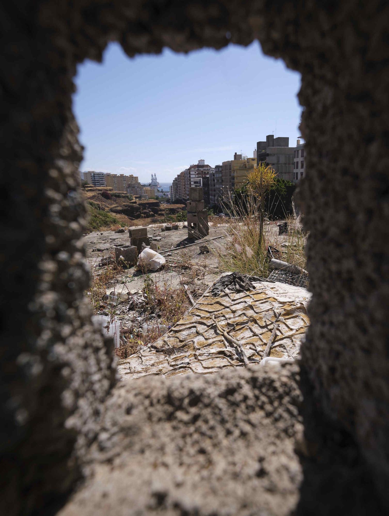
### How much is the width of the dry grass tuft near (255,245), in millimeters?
Around 1039 mm across.

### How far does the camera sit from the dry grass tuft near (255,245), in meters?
It's roughly 4.311 m from the lens.

